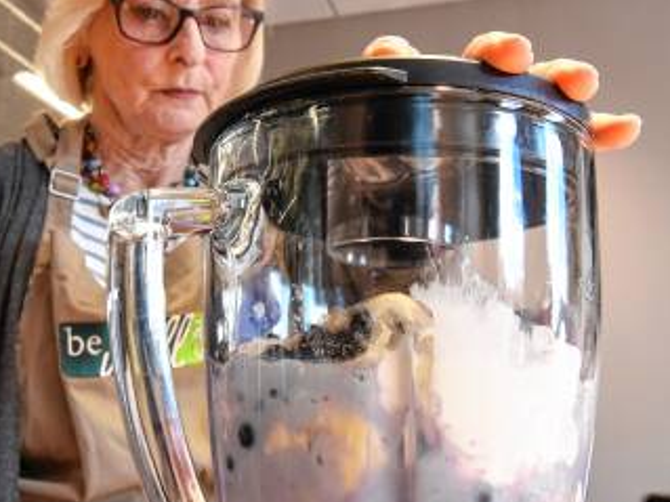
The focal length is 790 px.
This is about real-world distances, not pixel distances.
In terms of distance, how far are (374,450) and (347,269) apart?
79 millimetres

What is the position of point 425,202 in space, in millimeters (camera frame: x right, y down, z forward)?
(37, -19, 340)

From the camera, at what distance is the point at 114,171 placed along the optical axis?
74 centimetres

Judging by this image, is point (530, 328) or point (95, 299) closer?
point (530, 328)

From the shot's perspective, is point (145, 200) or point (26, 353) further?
point (26, 353)

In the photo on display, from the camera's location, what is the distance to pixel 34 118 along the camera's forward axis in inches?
29.8

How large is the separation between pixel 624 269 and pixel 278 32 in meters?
1.67

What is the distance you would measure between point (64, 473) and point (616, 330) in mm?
2495

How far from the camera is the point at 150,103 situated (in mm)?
722

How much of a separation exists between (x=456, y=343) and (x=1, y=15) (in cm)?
307

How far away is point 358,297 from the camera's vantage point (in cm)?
34

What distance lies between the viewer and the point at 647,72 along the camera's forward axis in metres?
3.06

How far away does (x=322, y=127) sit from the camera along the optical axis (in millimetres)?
337

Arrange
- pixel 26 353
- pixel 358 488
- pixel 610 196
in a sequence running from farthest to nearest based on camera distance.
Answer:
pixel 610 196 → pixel 26 353 → pixel 358 488

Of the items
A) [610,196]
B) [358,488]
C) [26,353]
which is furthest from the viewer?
[610,196]

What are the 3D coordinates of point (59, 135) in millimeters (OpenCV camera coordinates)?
(-256, -106, 730)

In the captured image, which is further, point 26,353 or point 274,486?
point 26,353

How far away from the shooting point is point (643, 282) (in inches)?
113

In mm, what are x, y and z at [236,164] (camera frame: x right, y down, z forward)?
(-46, -39, 370)

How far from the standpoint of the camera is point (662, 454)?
270 centimetres

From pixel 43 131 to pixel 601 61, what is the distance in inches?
108

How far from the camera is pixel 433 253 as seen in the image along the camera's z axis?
0.34m

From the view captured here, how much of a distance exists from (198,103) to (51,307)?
0.74 ft
